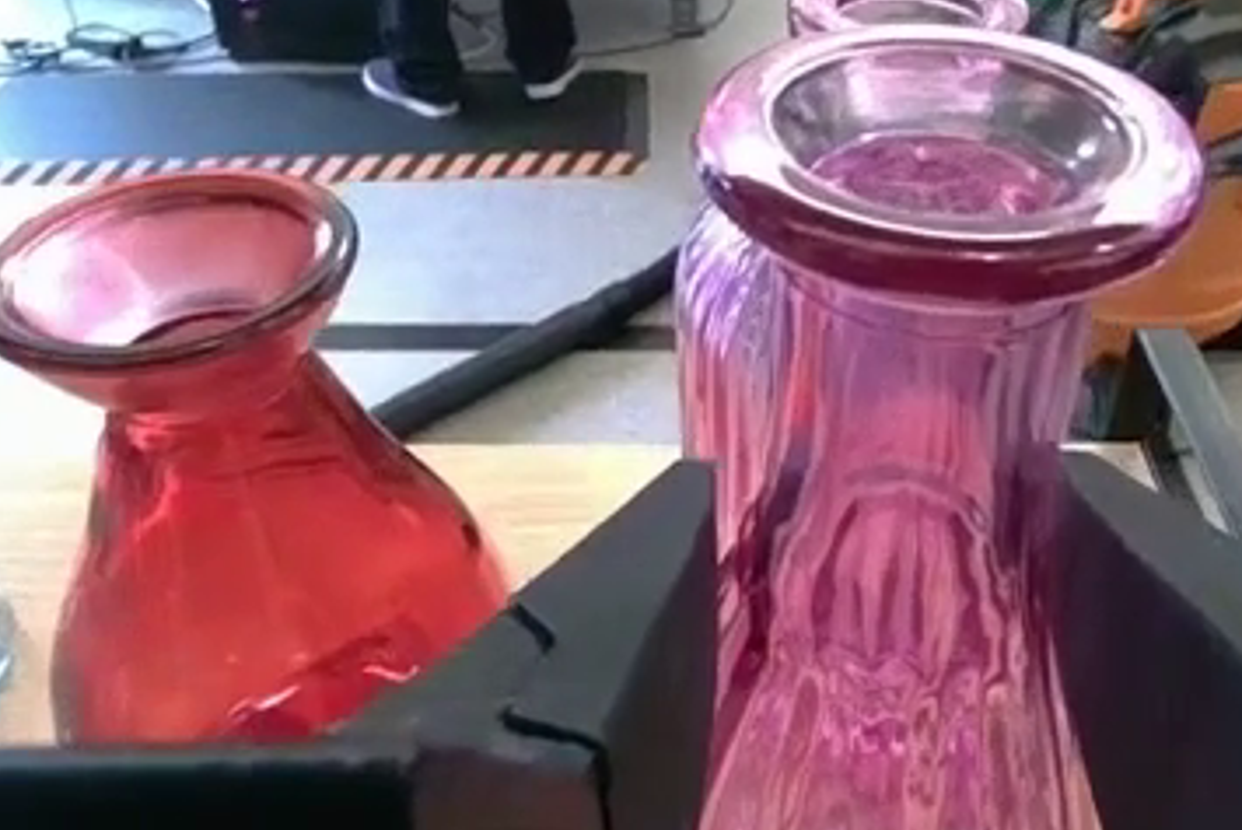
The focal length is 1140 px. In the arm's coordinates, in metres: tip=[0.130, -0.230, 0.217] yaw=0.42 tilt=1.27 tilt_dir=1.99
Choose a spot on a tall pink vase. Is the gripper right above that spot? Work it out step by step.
Tall pink vase: at (925, 386)
Spot straight below the gripper: (888, 507)
Offset right in the picture ≈ 0.001 m
Offset up in the picture ≈ -0.006 m (measured in the arm's xy plane; from this camera angle, the point appears above the landing spot)
Picture right, in the arm's axes = (cos(yaw), sin(yaw)) = (cos(0.42), sin(0.42)) = (0.913, 0.408)
Picture up, in the arm's axes = (-sin(yaw), cos(yaw)) = (-0.408, 0.913)
Move = offset right · picture right + offset up · picture up = 0.001 · (0.913, 0.408) + (-0.006) · (-0.408, 0.913) = (0.003, -0.005) m
New position = tip + move = (0.130, -0.230) + (0.003, -0.005) = (0.133, -0.235) m
Length of the move = √(0.003² + (-0.005)²) = 0.006 m
Lined up (within 0.02 m)? 0.006 < 0.02, so yes
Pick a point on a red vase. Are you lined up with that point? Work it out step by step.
Red vase: at (215, 474)
Spot straight below the gripper: (888, 507)
Offset right in the picture ≈ -0.081 m
Offset up in the picture ≈ 0.023 m
Picture right, in the arm's axes = (cos(yaw), sin(yaw)) = (cos(0.42), sin(0.42)) = (0.913, 0.408)
Picture up, in the arm's axes = (-sin(yaw), cos(yaw)) = (-0.408, 0.913)
Move = offset right · picture right + offset up · picture up = -0.081 · (0.913, 0.408) + 0.023 · (-0.408, 0.913) = (-0.083, -0.012) m
New position = tip + move = (0.130, -0.230) + (-0.083, -0.012) = (0.047, -0.242) m
Length of the move = √((-0.083)² + (-0.012)²) = 0.084 m
Lined up (within 0.02 m)? 0.084 ≥ 0.02, so no
